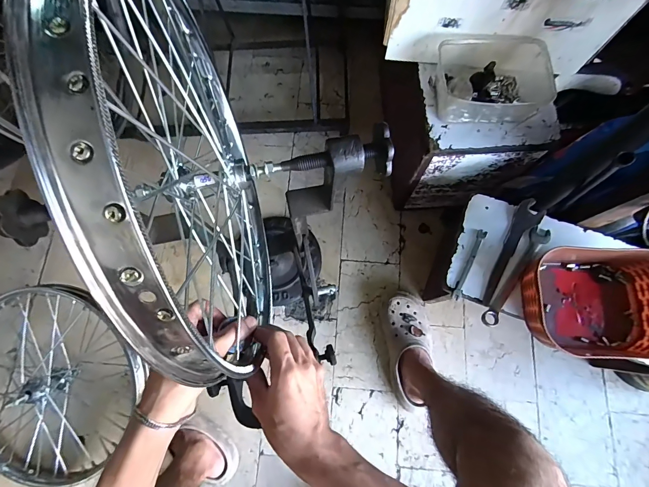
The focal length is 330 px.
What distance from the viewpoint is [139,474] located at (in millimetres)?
270

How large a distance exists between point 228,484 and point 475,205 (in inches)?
30.18

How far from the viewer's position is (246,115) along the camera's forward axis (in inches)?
36.52

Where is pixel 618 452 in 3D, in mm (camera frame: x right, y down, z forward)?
(629, 448, 698)

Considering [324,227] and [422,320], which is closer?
[422,320]

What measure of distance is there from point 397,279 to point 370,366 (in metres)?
0.215

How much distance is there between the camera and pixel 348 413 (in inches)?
28.94

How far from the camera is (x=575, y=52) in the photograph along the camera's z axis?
546 mm

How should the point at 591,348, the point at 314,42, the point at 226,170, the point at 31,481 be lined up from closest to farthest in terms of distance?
the point at 226,170
the point at 591,348
the point at 31,481
the point at 314,42

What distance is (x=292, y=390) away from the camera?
30.7 cm

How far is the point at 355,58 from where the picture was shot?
92.5 cm

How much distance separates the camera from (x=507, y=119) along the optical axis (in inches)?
22.17

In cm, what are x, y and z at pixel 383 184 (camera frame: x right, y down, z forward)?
(15.8, -15.8, 86.8)

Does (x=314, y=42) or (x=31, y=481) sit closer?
(x=31, y=481)

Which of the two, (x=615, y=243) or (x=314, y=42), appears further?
(x=314, y=42)

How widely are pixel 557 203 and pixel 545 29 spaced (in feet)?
0.915

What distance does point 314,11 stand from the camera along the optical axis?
0.848 metres

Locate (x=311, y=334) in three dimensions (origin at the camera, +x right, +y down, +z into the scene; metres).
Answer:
(-0.022, 0.148, 0.528)

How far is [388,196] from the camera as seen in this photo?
86.2 centimetres

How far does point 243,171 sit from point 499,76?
51.1cm

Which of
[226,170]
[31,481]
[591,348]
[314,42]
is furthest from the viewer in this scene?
[314,42]

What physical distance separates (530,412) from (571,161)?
1.789ft

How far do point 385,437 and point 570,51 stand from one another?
82.0 centimetres
